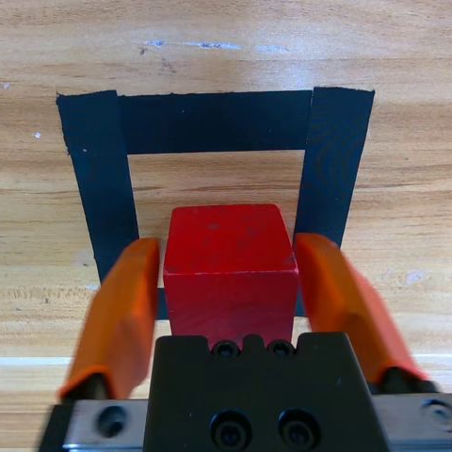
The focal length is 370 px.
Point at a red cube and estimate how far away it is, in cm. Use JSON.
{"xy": [230, 275], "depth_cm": 10.8}
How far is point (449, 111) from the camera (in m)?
0.121
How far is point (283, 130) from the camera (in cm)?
12.5
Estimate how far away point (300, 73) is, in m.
0.115
